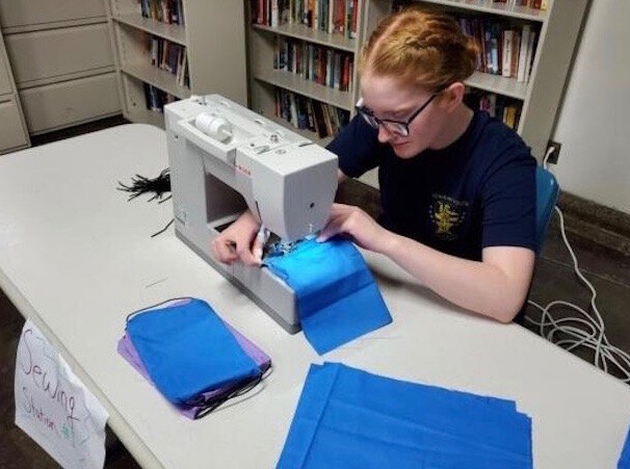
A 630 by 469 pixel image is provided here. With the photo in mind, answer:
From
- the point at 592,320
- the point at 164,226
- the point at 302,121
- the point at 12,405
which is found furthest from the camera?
the point at 302,121

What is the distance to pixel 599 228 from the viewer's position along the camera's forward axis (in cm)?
269

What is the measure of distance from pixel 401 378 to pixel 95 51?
3.34m

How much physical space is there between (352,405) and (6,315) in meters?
1.74

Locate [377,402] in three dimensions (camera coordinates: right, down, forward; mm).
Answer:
(95, 255, 834)

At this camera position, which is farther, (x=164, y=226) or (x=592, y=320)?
(x=592, y=320)

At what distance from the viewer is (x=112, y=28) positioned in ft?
11.5

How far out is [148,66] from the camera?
3.65 m

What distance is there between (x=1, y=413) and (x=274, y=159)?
141 cm

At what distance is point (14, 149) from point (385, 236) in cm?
297

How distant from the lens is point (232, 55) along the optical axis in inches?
123

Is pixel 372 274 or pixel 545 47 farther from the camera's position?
pixel 545 47

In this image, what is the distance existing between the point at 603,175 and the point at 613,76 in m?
0.47

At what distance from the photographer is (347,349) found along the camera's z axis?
937 millimetres

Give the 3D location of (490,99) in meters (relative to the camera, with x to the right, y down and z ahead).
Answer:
(0.84, -0.65, 2.62)

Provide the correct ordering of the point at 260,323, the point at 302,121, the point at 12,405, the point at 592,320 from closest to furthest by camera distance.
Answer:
the point at 260,323 → the point at 12,405 → the point at 592,320 → the point at 302,121

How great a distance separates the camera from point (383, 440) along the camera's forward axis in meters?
0.77

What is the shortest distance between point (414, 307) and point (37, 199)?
0.92 meters

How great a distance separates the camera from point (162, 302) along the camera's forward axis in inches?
40.3

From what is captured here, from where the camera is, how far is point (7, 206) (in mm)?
1281

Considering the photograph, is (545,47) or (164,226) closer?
(164,226)

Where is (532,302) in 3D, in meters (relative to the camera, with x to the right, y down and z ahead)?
(0.87, 0.27, 2.19)

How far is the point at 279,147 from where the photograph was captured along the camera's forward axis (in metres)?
0.90
